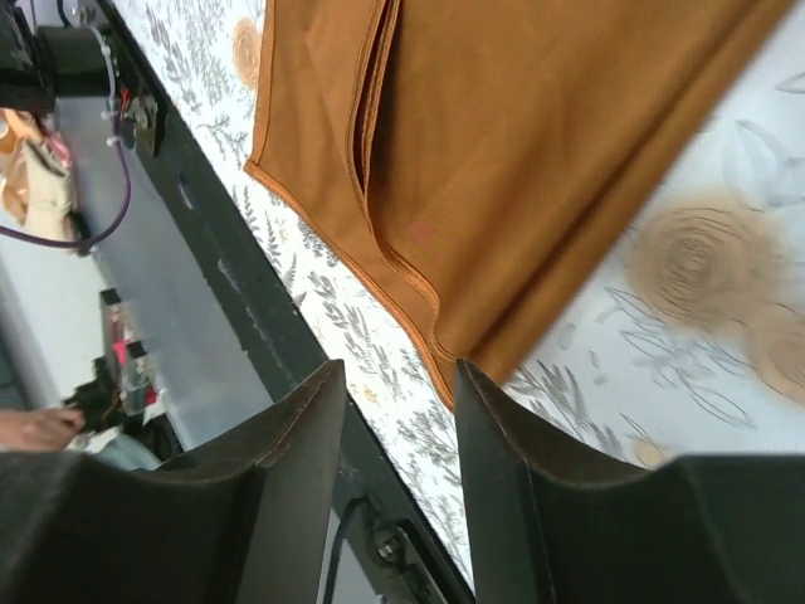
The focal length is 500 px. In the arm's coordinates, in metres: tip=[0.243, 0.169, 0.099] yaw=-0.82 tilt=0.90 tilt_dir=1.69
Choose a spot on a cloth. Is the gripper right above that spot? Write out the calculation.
Cloth: at (471, 150)
Going straight down, the gripper lands at: (531, 307)
Error right in the image: about -0.040 m
Error up in the image: about 0.057 m
Image right, in the arm's axes = (cos(yaw), sin(yaw)) = (cos(-0.82), sin(-0.82)) = (0.682, -0.731)
Image up, in the arm's axes = (-sin(yaw), cos(yaw)) = (0.731, 0.682)
Move = error right * image right + error up * image up = -0.040 * (0.682, -0.731) + 0.057 * (0.731, 0.682) = (0.014, 0.068) m
New position = tip + move = (0.243, 0.169) + (0.014, 0.068) = (0.257, 0.237) m
Length of the move = sqrt(0.014^2 + 0.068^2) = 0.069 m
Lined up (within 0.02 m)? 0.069 >= 0.02, so no
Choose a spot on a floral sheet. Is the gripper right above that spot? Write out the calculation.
Floral sheet: at (674, 355)
Going straight down, the gripper lands at: (531, 307)
Error right in the image: about 0.051 m
Error up in the image: about -0.007 m
Image right, in the arm's axes = (cos(yaw), sin(yaw)) = (cos(-0.82), sin(-0.82)) = (0.682, -0.731)
Image up, in the arm's axes = (-sin(yaw), cos(yaw)) = (0.731, 0.682)
Move = error right * image right + error up * image up = 0.051 * (0.682, -0.731) + (-0.007) * (0.731, 0.682) = (0.030, -0.042) m
New position = tip + move = (0.243, 0.169) + (0.030, -0.042) = (0.273, 0.127) m
Length of the move = sqrt(0.030^2 + (-0.042)^2) = 0.052 m
Lined up (within 0.02 m)? 0.052 >= 0.02, so no
